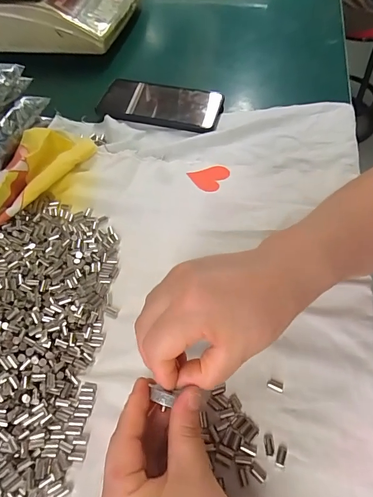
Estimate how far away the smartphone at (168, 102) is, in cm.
48.4
